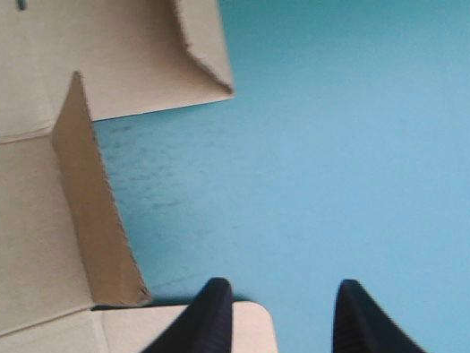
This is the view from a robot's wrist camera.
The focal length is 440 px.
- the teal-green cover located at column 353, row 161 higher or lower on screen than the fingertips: higher
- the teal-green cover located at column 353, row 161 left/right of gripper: right
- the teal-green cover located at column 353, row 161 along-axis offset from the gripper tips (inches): 7.3
